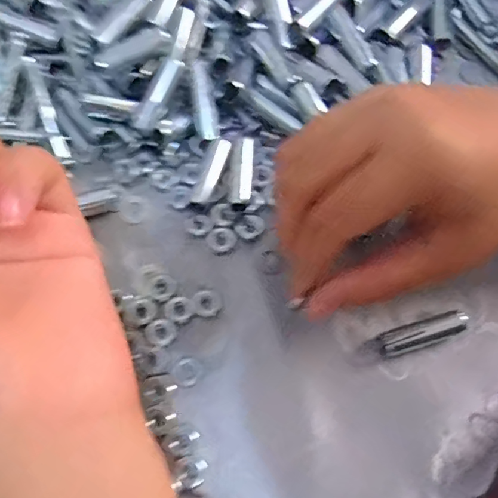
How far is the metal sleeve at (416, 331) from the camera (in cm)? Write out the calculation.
Edges: (376, 349), (469, 319)
Physical span ≈ 4.5 cm
Span in pixels = √((469 - 376)² + (349 - 319)²) = 98 px
Focal length ≈ 470 px
Depth = focal length · physical span / span in pixels = 470 · 4.5 / 98 = 21.6 cm
